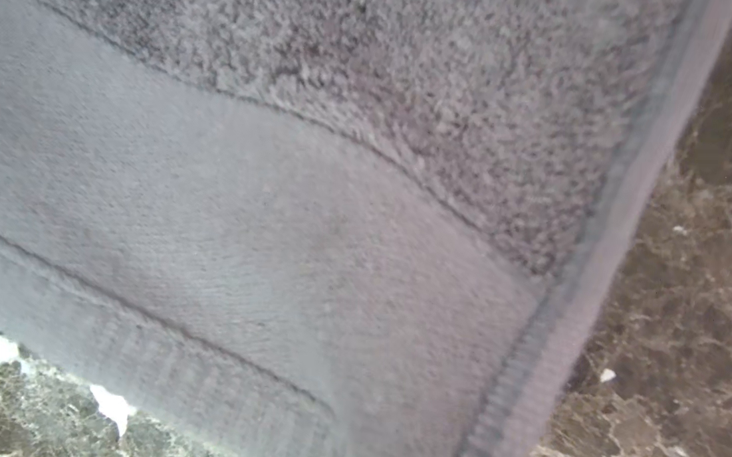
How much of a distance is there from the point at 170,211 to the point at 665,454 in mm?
173

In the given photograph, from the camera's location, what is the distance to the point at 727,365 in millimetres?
139

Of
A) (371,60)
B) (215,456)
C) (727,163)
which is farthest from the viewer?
(215,456)

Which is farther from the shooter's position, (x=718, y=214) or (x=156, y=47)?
(x=718, y=214)

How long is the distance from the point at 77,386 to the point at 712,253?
0.759ft

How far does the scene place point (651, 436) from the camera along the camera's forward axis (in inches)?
5.62

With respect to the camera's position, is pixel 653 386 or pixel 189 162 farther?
pixel 653 386

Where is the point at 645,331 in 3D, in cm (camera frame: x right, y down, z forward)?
(9.5, 3.3, 14.3)

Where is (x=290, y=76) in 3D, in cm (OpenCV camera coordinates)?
(-1.7, -3.2, 11.0)

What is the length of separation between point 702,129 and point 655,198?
2.4 cm

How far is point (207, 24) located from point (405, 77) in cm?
4.8

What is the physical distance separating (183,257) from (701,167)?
0.510 feet

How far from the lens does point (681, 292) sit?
5.54 inches

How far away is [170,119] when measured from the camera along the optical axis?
0.373ft

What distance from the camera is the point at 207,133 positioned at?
11.2cm

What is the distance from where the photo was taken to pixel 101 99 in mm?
116

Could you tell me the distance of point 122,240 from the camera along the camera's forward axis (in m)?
0.110

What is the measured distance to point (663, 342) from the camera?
14.2 cm

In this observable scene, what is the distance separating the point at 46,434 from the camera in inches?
6.92

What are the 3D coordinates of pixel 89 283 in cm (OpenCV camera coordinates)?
(-6.5, 1.3, 11.0)

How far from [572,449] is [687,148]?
102 millimetres

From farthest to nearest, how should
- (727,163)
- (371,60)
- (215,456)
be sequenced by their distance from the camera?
1. (215,456)
2. (727,163)
3. (371,60)

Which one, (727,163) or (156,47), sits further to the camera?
(727,163)
